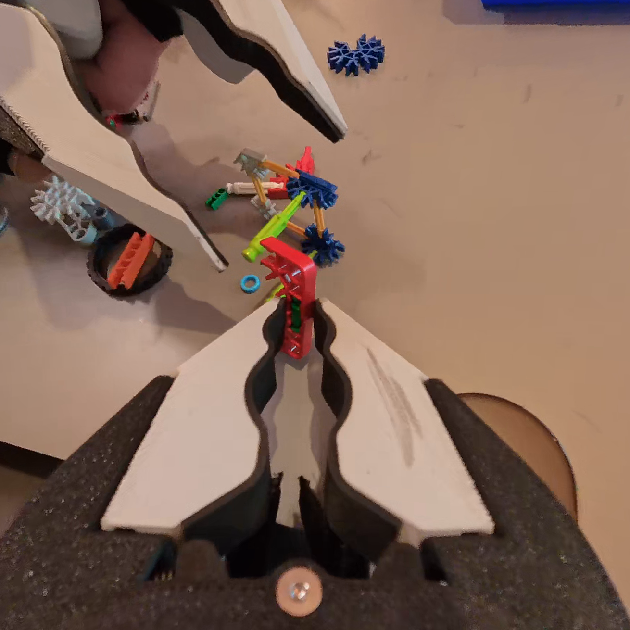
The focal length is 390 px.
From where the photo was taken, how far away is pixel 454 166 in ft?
0.731

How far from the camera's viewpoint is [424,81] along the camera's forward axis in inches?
10.32

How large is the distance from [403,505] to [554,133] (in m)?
0.240

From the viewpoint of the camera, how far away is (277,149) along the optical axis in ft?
0.798

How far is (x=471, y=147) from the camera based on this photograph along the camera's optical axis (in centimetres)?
22.8

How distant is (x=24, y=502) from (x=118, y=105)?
26.3 centimetres

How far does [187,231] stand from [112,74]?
0.084m

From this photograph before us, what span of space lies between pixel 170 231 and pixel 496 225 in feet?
0.509

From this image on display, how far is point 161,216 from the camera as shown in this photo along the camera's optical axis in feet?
0.434

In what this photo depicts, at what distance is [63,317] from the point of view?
7.69 inches

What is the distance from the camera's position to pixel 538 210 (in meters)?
0.202

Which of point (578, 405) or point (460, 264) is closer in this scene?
point (578, 405)

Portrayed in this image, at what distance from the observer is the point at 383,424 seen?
0.267ft

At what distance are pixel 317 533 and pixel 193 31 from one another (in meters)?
0.199

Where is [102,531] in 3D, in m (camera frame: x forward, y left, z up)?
(0.059, 0.034, -0.035)

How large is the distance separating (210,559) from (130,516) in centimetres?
1.7

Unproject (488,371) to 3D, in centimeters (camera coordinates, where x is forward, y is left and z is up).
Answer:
(16.3, -7.2, -2.5)

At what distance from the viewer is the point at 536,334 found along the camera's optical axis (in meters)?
0.169

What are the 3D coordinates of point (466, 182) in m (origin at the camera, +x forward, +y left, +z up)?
(0.217, -0.081, 0.070)
